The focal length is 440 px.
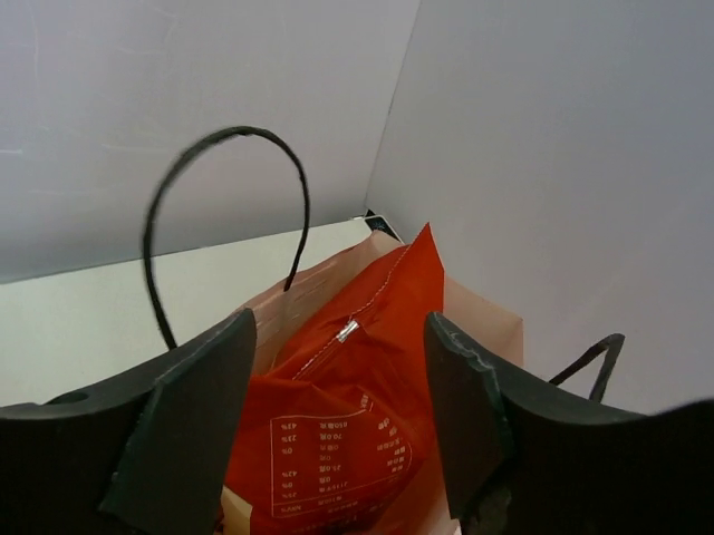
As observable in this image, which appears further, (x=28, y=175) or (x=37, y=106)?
(x=28, y=175)

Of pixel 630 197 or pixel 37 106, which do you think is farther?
pixel 37 106

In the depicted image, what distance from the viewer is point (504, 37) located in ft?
1.499

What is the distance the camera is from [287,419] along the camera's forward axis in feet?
0.638

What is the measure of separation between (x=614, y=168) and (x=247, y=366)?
0.389m

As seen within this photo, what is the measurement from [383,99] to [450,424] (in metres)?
0.582

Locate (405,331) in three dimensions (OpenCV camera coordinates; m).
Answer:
(0.026, 0.031, 0.236)

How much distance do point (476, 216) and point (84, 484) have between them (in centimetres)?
54.1

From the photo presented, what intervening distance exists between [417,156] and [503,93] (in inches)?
6.50

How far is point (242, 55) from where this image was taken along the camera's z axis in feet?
1.585

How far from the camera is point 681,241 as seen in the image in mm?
361

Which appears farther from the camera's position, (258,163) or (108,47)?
(258,163)

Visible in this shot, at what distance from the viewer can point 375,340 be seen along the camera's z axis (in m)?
0.226

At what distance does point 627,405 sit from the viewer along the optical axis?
1.433 feet

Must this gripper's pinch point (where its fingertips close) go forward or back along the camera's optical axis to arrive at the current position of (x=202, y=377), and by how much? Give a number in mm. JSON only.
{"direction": "back", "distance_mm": 50}

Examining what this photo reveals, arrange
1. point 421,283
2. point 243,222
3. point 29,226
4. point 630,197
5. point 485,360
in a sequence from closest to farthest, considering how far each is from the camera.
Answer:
point 485,360, point 421,283, point 630,197, point 29,226, point 243,222

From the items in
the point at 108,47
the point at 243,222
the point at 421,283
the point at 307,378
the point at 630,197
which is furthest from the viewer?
the point at 243,222

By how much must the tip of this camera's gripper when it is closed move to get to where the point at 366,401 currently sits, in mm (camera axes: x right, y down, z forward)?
(11, 47, 69)

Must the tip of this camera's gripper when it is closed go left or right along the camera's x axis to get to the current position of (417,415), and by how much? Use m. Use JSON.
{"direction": "right", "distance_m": 0.038}

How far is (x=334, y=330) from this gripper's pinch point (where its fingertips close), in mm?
74

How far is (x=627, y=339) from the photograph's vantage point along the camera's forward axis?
422 millimetres

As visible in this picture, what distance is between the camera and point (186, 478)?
0.091 meters

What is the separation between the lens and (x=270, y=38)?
0.485 m

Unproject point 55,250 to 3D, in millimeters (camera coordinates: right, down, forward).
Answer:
(-379, -30, 543)

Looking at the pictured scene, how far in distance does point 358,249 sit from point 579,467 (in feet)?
0.751

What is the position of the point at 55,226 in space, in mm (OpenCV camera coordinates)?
(-365, -57, 521)

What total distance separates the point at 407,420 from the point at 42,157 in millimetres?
475
